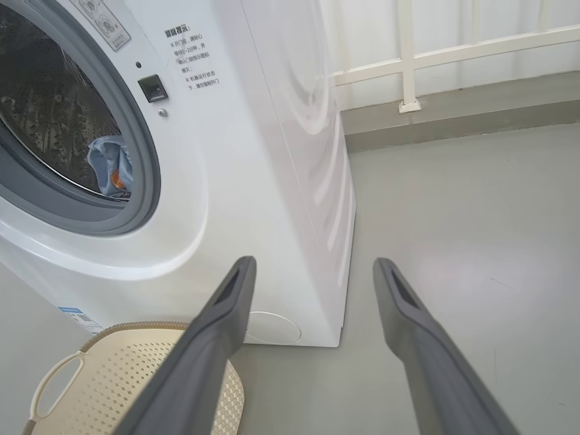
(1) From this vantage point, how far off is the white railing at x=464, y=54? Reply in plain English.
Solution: 84.5 centimeters or so.
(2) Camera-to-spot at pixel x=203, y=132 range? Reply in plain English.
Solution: It's about 26.6 centimeters away.
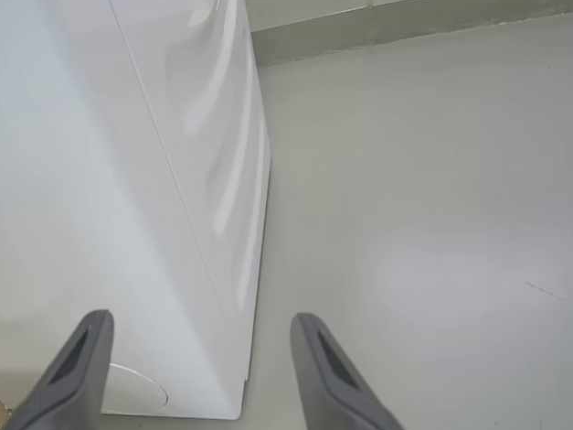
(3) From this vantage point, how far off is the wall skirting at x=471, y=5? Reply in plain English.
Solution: 84.1 centimeters or so.
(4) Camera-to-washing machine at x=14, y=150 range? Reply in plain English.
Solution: It's about 17.8 centimeters away.
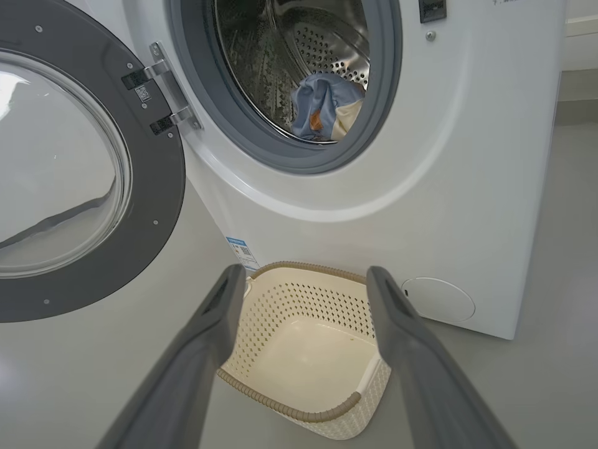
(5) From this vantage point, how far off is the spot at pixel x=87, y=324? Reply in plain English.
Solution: 80.5 centimeters or so.
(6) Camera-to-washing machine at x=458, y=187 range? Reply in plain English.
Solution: It's about 31.1 centimeters away.
